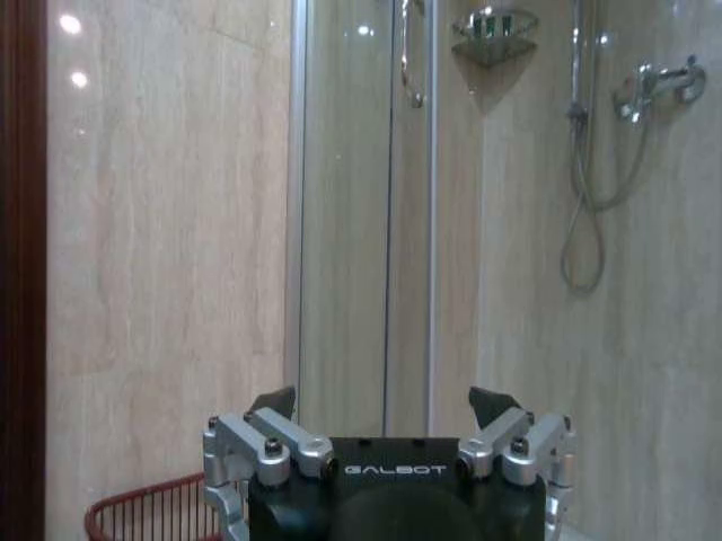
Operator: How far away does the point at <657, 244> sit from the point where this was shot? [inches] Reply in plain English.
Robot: From the lens, the point at <657, 244> is about 40.7 inches away.
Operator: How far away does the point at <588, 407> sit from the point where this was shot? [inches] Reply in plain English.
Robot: From the lens, the point at <588, 407> is about 45.5 inches away.
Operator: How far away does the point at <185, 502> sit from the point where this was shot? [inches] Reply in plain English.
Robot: From the lens, the point at <185, 502> is about 33.3 inches away.
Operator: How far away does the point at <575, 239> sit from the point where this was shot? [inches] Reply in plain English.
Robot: From the lens, the point at <575, 239> is about 47.1 inches away.
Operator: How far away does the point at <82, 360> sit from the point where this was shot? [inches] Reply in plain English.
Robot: From the lens, the point at <82, 360> is about 29.1 inches away.
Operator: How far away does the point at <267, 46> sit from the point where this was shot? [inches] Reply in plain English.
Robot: From the lens, the point at <267, 46> is about 37.4 inches away.
